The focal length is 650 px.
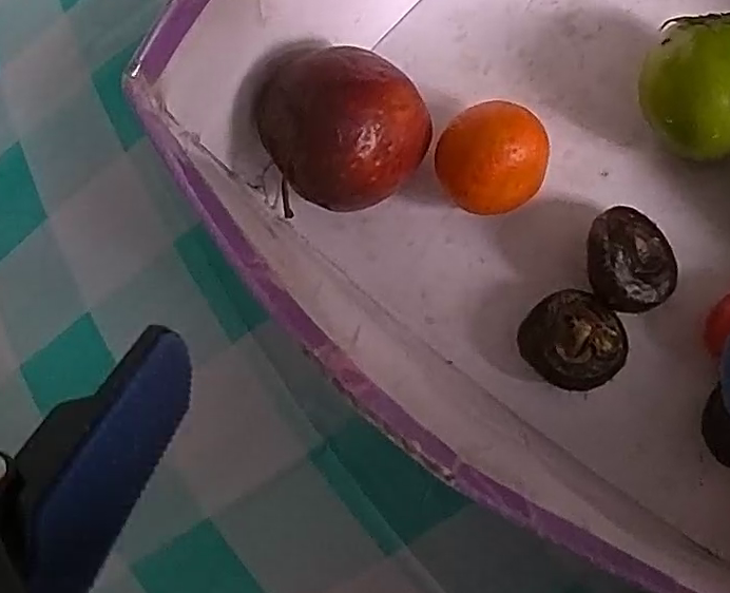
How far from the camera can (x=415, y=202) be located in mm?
273

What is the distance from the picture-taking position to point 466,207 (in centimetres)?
24.5

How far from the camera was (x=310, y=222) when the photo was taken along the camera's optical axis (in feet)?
0.918

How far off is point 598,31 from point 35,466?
0.280 m

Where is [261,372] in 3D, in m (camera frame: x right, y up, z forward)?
(-0.045, -0.034, 0.280)

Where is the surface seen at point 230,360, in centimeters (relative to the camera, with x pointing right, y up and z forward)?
(-5.9, -2.9, 28.3)

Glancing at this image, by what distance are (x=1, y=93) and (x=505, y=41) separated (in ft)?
0.961

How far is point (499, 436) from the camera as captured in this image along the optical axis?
0.703 feet

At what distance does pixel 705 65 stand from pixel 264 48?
16.8 cm

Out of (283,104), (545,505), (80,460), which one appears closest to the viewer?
(80,460)

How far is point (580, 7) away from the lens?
26.8 cm

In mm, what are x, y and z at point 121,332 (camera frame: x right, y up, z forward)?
(-116, -21, 296)

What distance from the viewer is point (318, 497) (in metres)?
0.270

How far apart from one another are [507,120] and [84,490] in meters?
0.199

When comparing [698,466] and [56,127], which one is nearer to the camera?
[698,466]

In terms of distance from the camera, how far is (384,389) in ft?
0.547

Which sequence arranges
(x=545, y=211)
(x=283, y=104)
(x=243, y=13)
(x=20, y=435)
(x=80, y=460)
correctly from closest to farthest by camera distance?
1. (x=80, y=460)
2. (x=243, y=13)
3. (x=283, y=104)
4. (x=545, y=211)
5. (x=20, y=435)

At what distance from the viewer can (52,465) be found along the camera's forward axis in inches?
3.09

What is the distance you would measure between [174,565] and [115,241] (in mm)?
156

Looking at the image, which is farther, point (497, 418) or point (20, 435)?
point (20, 435)

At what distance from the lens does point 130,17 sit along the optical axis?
32.1cm

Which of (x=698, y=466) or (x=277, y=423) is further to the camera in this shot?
(x=277, y=423)

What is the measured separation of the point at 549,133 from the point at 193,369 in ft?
0.620
